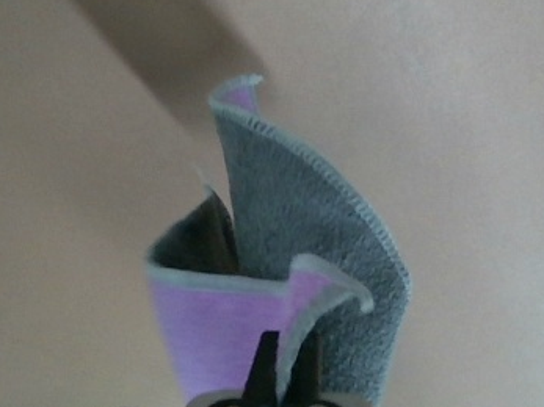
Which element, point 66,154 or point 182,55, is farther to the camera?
point 66,154

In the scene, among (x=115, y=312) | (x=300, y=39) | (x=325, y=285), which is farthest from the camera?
(x=115, y=312)

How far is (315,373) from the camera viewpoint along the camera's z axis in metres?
0.143

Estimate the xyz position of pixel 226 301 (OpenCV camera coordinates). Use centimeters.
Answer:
(-1.2, 2.7, 17.0)

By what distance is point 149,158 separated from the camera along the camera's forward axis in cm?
39.6

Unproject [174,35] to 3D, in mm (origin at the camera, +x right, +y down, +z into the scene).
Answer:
(-54, -95, 342)

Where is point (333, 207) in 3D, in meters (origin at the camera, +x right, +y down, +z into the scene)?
(0.017, 0.001, 0.171)

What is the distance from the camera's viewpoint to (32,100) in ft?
1.194

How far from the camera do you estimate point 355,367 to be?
0.159 meters

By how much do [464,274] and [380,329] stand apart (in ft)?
1.132

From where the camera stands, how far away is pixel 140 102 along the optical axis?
1.211ft

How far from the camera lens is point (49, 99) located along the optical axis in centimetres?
36.4

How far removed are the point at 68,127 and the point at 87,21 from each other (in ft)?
0.236

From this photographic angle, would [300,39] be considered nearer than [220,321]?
No

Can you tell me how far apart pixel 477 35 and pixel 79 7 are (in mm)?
228

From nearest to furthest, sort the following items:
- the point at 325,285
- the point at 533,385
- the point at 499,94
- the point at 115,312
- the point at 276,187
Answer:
the point at 325,285, the point at 276,187, the point at 499,94, the point at 115,312, the point at 533,385

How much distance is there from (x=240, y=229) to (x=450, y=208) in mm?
285

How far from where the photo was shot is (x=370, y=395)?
0.532 ft

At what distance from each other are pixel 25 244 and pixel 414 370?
34.6 centimetres

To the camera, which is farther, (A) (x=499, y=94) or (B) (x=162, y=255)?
(A) (x=499, y=94)

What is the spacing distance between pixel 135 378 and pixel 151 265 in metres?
0.371

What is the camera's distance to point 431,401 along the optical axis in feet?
1.952

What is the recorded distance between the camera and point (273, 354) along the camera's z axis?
0.151 metres
